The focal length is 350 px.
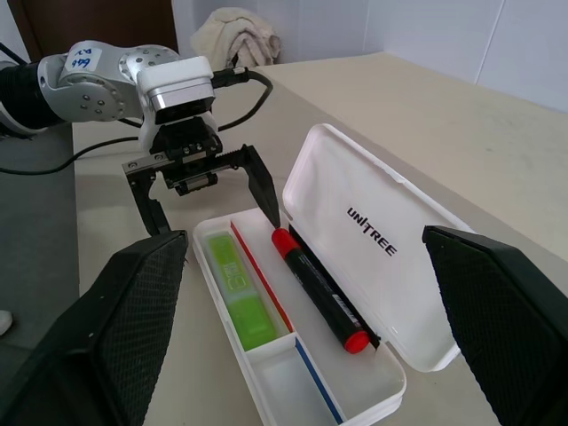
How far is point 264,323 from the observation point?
0.23 meters

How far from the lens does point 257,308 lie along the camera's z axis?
0.803 ft

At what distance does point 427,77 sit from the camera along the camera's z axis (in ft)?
2.36

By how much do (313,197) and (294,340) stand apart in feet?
0.40

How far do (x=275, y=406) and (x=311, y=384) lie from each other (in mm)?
26

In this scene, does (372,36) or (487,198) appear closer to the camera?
(487,198)

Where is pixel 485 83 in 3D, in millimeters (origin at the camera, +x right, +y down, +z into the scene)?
(397, -246, 671)

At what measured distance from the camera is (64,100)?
294mm

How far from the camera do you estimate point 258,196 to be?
0.30m

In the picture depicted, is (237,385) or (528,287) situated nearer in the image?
(528,287)

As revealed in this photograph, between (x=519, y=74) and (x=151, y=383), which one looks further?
(x=519, y=74)

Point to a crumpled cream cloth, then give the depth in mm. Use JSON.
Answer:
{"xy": [237, 40], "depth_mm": 1171}

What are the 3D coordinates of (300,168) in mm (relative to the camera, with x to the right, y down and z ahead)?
(18, -38, 313)

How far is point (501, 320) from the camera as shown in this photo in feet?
0.22

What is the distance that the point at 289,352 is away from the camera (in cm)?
23.3

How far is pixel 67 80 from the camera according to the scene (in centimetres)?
28.2

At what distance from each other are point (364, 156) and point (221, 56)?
1.14 meters

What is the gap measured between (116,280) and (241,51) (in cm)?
126.2

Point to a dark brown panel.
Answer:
(98, 23)
